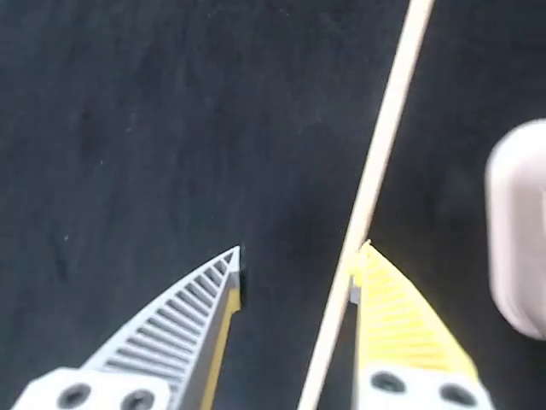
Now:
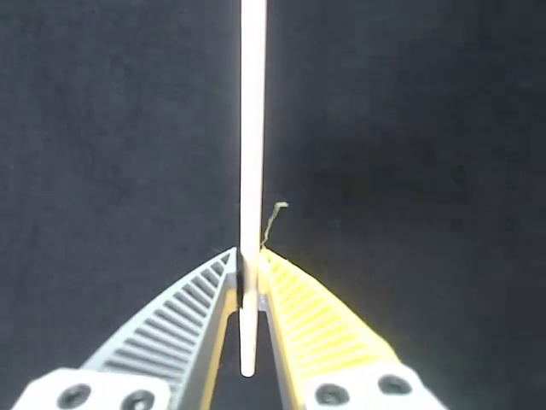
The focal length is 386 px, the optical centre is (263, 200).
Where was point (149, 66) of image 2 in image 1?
out of view
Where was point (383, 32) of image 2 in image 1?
out of view
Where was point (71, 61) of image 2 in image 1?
out of view
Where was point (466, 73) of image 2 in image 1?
out of view
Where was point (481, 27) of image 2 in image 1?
out of view
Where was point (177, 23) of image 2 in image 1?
out of view
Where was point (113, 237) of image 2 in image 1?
out of view
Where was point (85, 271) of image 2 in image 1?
out of view
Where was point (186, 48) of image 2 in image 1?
out of view
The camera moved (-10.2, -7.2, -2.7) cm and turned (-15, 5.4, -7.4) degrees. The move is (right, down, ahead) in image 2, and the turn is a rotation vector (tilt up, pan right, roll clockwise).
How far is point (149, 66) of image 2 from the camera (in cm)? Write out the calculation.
Same point in image 1: out of view, so can't triangulate
Estimated depth ~ 13.4 cm
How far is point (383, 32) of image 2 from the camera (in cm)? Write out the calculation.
Same point in image 1: out of view, so can't triangulate
Estimated depth ~ 12.8 cm
